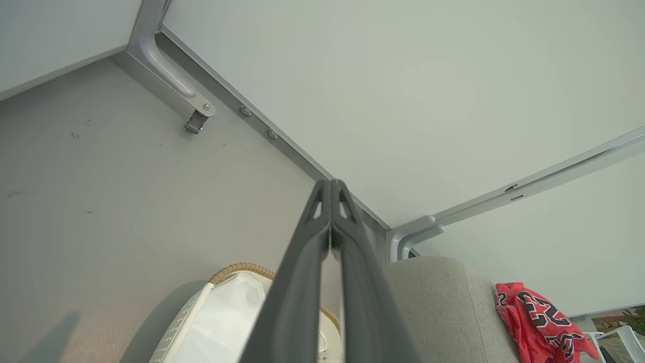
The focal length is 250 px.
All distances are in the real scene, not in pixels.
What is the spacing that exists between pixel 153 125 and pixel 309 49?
413 mm

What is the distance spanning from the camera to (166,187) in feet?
1.705

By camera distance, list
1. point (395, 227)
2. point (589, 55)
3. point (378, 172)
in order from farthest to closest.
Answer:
point (395, 227)
point (378, 172)
point (589, 55)

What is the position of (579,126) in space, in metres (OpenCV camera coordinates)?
(0.653, -0.164, 0.590)

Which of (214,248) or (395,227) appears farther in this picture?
(395,227)

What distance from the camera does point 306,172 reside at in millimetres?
887

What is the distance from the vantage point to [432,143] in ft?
2.289

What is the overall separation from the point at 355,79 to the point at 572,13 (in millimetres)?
454

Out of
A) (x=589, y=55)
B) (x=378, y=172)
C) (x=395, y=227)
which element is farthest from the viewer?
(x=395, y=227)

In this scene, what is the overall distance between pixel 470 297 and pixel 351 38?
649mm

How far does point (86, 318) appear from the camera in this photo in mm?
344

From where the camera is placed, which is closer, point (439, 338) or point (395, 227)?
point (439, 338)

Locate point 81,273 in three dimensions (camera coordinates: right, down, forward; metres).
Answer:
(-0.385, 0.130, 0.364)

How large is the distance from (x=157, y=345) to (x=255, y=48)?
2.152 ft

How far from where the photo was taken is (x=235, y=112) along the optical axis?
0.772m

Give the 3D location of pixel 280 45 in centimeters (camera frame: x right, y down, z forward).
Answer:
(-10.6, -35.7, 59.1)

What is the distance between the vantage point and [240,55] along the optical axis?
621mm

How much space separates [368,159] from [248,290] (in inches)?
20.16

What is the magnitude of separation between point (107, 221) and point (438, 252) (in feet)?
3.528

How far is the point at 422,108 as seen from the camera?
637 millimetres

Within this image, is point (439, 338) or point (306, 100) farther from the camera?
point (306, 100)

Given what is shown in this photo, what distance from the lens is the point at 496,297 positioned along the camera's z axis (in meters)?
0.570

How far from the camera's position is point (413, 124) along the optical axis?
0.670 m
